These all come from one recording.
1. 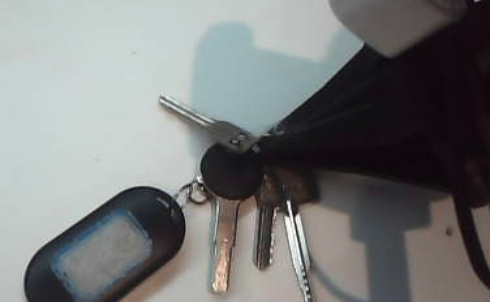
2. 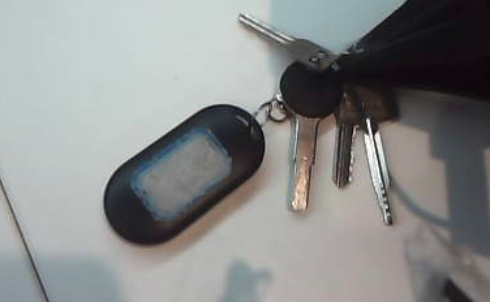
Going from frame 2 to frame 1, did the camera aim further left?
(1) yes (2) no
2
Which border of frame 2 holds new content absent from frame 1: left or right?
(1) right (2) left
2
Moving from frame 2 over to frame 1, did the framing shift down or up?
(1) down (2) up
2
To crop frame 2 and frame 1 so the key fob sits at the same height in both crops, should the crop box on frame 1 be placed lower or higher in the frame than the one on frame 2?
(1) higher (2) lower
2
